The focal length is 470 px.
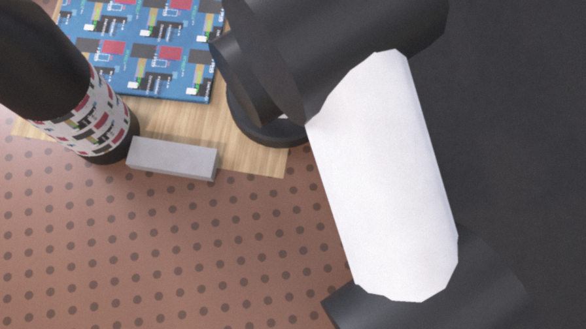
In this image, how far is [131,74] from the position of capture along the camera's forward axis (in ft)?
2.086

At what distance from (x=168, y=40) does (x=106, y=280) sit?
0.327 metres

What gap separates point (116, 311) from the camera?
560 mm

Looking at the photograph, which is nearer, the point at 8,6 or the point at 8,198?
the point at 8,6

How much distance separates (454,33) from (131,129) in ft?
3.989

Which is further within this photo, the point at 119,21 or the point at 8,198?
the point at 119,21

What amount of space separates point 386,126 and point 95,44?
0.500 meters

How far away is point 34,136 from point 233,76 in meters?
0.317

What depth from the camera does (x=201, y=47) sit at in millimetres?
646

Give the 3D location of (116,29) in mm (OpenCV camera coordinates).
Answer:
(-246, -190, 656)

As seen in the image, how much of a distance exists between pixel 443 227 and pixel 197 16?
1.585 feet

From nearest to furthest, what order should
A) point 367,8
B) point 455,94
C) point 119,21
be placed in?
point 367,8 → point 119,21 → point 455,94

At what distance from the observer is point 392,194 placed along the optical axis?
31.0cm

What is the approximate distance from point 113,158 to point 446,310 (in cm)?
44.7

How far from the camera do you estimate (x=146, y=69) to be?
0.638 metres

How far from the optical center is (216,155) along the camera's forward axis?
1.942 feet

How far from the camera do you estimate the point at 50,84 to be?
1.364 feet

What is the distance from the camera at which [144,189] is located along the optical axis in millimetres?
601

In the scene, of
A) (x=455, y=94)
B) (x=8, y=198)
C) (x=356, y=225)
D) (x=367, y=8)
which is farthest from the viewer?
(x=455, y=94)

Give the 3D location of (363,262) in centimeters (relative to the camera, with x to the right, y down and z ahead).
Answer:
(5.0, 6.9, 33.1)

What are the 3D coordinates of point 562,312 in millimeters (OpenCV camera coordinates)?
(723, 397, 1258)

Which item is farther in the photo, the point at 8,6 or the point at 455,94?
the point at 455,94

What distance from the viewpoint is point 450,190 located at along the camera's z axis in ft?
4.439
